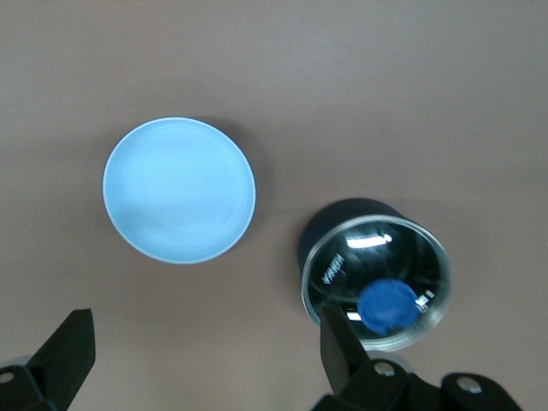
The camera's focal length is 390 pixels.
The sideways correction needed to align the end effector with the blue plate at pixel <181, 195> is 54 mm to the left.
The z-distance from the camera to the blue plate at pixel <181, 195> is 510 mm.
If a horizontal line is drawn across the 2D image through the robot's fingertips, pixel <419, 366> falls below it.
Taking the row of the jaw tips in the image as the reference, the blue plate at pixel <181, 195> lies above it.
